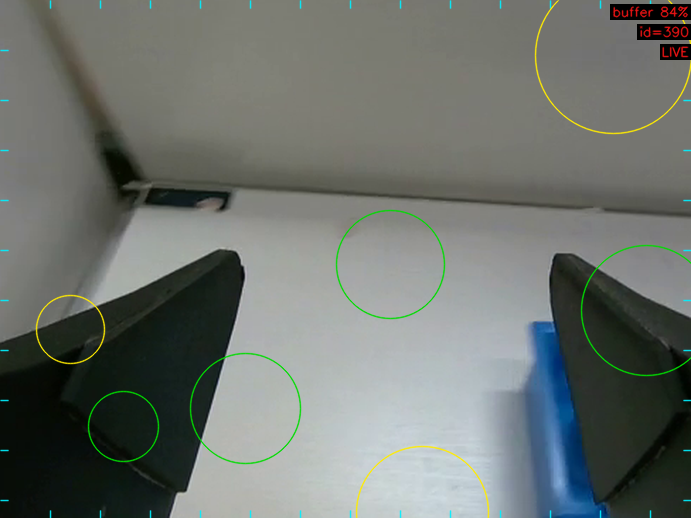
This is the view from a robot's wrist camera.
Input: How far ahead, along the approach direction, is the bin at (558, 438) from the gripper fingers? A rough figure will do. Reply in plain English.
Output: 44 millimetres forward.
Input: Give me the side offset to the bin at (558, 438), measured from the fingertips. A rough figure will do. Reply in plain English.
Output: 114 millimetres right, approximately.
